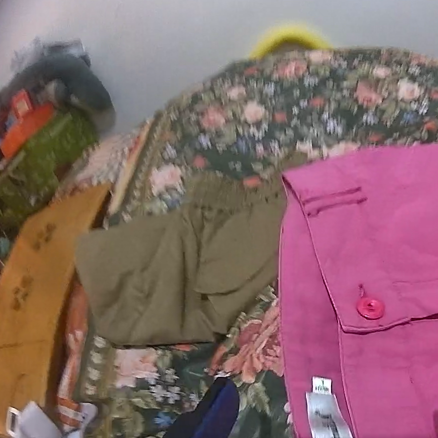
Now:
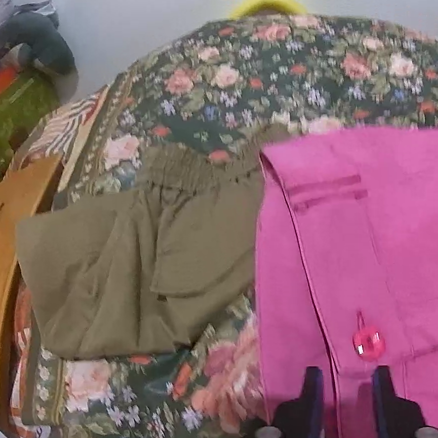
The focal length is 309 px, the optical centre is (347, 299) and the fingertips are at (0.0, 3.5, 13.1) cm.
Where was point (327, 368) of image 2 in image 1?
[333, 330]
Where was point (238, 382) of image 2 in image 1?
[260, 346]
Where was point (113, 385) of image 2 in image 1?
[158, 367]
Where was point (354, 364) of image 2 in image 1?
[357, 323]
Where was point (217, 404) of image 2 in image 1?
[243, 363]
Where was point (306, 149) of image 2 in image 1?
[317, 170]
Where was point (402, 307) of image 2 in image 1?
[398, 284]
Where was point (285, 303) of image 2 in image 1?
[301, 285]
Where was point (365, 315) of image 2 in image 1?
[366, 288]
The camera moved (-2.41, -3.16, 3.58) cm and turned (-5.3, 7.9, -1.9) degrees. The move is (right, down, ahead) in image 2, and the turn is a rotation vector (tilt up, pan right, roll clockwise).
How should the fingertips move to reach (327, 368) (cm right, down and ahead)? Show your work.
In image 1: (333, 330)
Lens distortion: small
With the camera's turn undone = (333, 330) rotated by (5.3, -7.9, 1.9) degrees = (289, 300)
Parallax in y = 300 − 368 = -68 px
Pixels from centre = 300 − 299 = 1 px
Depth = (focal length × move down − pixels from centre × move ahead) ÷ parallax = (309 × (-3.16) − 1 × 3.58) ÷ (-68) = (-976.44 − 3.58) ÷ (-68) = -980.02 ÷ (-68) = 14.4 cm
Right of the camera = (x − centre x) × depth ÷ focal length = (327 − 347) × 14.4 ÷ 309 = -0.9 cm
Down from the camera = (y − centre y) × depth ÷ focal length = (368 − 299) × 14.4 ÷ 309 = 3.2 cm
Offset = (right, down, depth) − fingertips = (-0.9, 3.2, 14.4) − (0.0, 3.5, 13.1) = (-0.9, -0.3, 1.3) cm
Between the fingers? maybe
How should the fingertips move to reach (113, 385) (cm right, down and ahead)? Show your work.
In image 1: (158, 367)
Lens distortion: too large to triangulate
Depth ≈ 18.6 cm
Right of the camera ≈ -18.6 cm
Down from the camera ≈ 6.8 cm
Offset = (right, down, depth) − fingertips = (-18.6, 6.8, 18.6) − (0.0, 3.5, 13.1) = (-18.6, 3.3, 5.5) cm
Between the fingers? no
